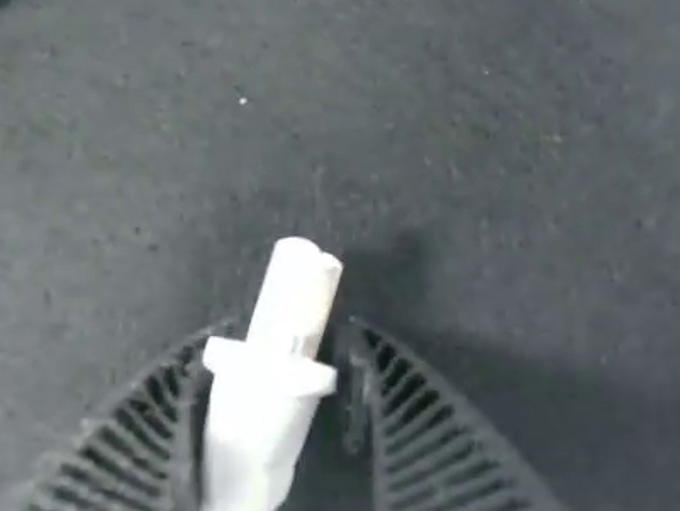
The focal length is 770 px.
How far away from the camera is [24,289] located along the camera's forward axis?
140 mm

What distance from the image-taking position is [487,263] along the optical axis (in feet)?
0.46

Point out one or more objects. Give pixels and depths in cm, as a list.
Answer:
- small white plug (268, 391): 10.6 cm

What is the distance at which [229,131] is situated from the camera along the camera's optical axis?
0.456 feet

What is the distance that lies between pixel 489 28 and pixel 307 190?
44 mm

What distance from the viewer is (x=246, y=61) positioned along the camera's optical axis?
13.9 centimetres

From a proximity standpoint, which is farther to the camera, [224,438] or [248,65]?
[248,65]

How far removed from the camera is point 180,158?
0.14 m

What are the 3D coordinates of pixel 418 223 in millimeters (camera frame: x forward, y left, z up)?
(140, -14, 6)

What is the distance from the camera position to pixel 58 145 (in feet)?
0.46

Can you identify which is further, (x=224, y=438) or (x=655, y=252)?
(x=655, y=252)

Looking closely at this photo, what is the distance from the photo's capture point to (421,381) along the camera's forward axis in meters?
0.11

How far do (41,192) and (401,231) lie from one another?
6.6 centimetres

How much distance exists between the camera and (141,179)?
0.457 ft

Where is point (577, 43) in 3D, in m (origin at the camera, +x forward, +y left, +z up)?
(0.139, -0.042, 0.038)

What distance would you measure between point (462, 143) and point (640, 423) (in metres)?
0.06

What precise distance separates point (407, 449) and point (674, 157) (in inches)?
3.06
